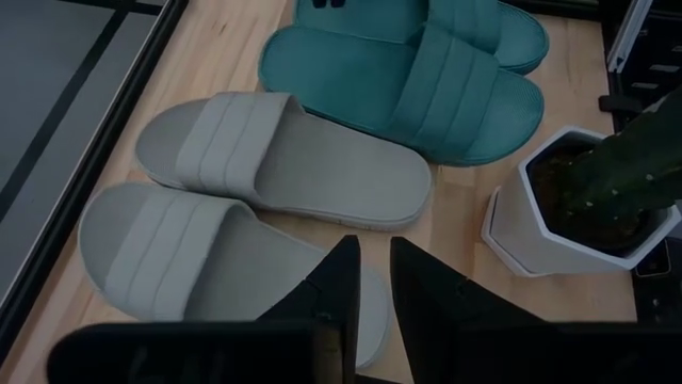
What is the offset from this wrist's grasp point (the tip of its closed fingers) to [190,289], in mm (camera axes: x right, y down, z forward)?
(-110, 43, 115)

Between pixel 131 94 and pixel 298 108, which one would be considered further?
pixel 131 94

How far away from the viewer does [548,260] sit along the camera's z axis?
0.348 meters

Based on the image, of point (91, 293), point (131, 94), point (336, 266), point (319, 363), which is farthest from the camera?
point (131, 94)

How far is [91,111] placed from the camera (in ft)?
5.162

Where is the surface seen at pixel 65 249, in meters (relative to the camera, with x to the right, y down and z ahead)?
(-0.363, 0.071, 0.445)

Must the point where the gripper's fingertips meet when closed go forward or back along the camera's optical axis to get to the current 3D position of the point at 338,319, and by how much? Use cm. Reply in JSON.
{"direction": "back", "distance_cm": 5.1}

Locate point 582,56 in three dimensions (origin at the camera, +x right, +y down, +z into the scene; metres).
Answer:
(0.399, -0.232, 0.568)

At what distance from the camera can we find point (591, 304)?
417 millimetres

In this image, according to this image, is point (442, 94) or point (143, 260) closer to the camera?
point (143, 260)

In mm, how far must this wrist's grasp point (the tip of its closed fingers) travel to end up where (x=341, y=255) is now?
24

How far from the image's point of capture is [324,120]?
315mm

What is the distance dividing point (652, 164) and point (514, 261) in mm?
183

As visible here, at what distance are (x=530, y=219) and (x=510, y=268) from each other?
129mm

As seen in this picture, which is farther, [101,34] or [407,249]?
[101,34]

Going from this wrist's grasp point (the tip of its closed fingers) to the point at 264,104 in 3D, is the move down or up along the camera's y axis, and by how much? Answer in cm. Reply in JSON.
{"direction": "up", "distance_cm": 9.4}

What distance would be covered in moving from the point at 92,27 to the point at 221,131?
2094 mm

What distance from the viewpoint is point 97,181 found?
48.1 centimetres

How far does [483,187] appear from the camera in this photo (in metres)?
0.476

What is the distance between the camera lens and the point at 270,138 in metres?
0.276

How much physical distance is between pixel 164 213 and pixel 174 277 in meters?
0.053

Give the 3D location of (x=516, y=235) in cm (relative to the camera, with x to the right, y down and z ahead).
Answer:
(18.3, 4.2, 36.2)

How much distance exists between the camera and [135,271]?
9.35 inches

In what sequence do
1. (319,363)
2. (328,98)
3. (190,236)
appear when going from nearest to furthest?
1. (319,363)
2. (190,236)
3. (328,98)

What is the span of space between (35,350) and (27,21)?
2.184m

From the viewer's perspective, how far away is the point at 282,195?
28.7 cm

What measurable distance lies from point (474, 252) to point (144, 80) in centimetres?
55.8
